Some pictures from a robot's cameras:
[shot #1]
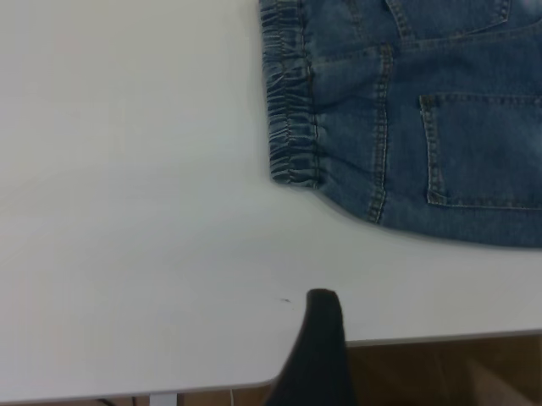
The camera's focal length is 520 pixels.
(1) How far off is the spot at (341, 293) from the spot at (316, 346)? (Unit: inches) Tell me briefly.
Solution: Best guess: 10.1in.
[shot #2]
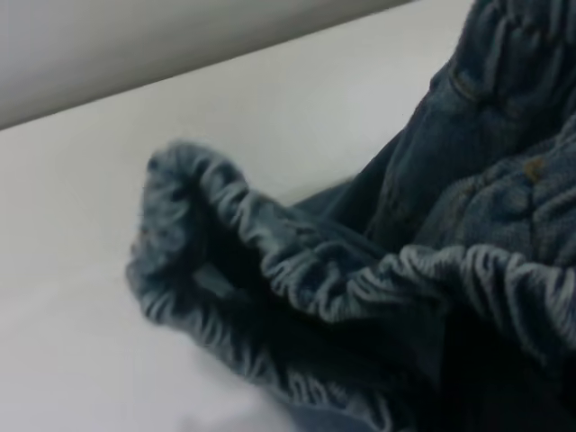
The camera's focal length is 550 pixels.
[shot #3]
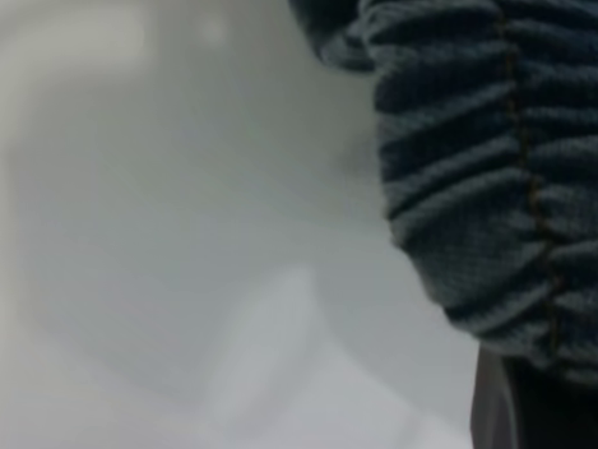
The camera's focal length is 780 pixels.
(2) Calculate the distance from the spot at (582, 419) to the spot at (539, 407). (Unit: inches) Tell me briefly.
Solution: 0.2in
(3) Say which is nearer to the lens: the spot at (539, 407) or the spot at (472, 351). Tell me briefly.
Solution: The spot at (539, 407).
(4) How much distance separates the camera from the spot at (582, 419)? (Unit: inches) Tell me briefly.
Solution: 3.9in, roughly.
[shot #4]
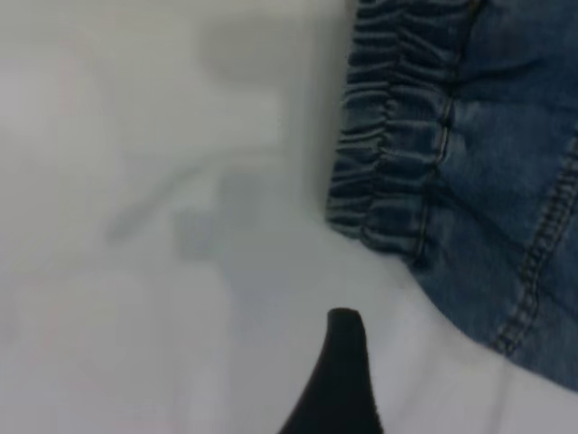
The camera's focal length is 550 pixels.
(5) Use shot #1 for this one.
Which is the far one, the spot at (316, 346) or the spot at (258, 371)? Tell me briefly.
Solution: The spot at (258, 371) lies farther out.
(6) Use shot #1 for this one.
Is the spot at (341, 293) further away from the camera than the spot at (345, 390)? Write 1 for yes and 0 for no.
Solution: 1
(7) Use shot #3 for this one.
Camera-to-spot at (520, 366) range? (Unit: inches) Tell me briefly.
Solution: 4.3in from the camera.
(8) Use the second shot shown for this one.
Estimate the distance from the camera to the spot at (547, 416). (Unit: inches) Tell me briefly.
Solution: It's about 3.2in away.
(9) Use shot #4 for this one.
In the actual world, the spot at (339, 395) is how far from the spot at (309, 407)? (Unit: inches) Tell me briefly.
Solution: It's about 0.2in.
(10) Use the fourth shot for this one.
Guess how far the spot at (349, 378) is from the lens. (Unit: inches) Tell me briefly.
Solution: Somewhere near 3.8in.
